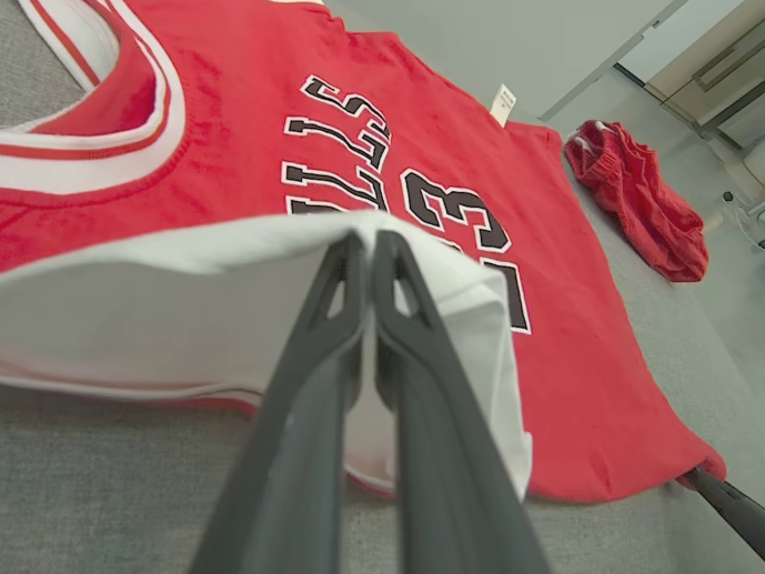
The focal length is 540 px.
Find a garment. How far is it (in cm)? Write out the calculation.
Position in the image: (613, 162)
Endpoints: (583, 125), (705, 273)
Size in pixels = sqrt((705 - 583)**2 + (273 - 125)**2) = 192 px
Real size ~ 18.0 cm
Distance from the camera = focal length * real size / size in pixels = 540 * 18.0 / 192 = 50.6 cm
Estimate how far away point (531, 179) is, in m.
0.412
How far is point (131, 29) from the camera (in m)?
0.209
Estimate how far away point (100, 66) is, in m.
0.211
